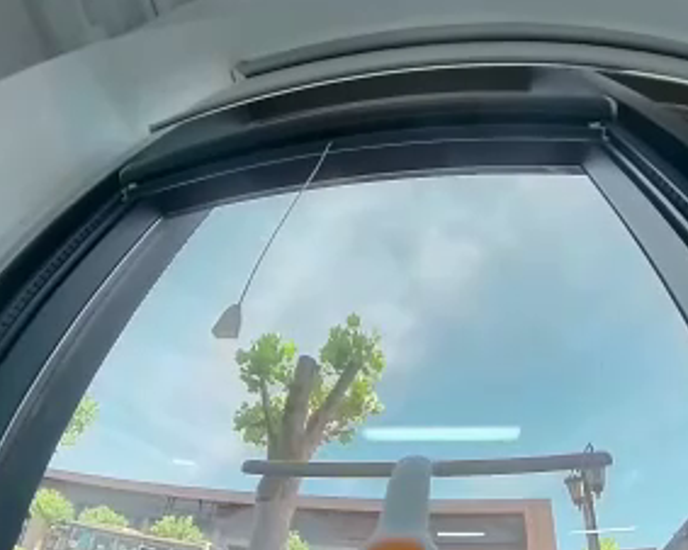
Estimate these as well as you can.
Estimate, in the real 3D scene, the distance from the point at x=378, y=110 to the point at x=672, y=166. Roughly is fine. Write numbers in words.
Three hundred ninety-six millimetres
Estimate the camera's range to the point at x=686, y=208. Roughly is fine. Write numbers in words.
Two hundred seventy-nine millimetres
What's the z-distance of the point at x=494, y=144 from the camera? Roughly is fine. Write numbers in words.
Five hundred twelve millimetres
Find which of the point at x=672, y=166 and the point at x=616, y=98 lies farther from the camera.
The point at x=616, y=98
Tell me the distance from the viewpoint to the point at x=378, y=110. Roughly is fine. Write numbers in words.
Five hundred fifty-nine millimetres
Distance from the point at x=421, y=125 to the point at x=686, y=208? Roughly is fine. Write numbers in words.
Three hundred sixty-four millimetres
Let me know the depth of the point at x=421, y=125. Roughly is fine. Write numbers in words.
Five hundred forty-two millimetres
Could you estimate how far the point at x=66, y=378 is from the camera? Roughly is fine. Write numbers in words.
Four hundred eighty-one millimetres
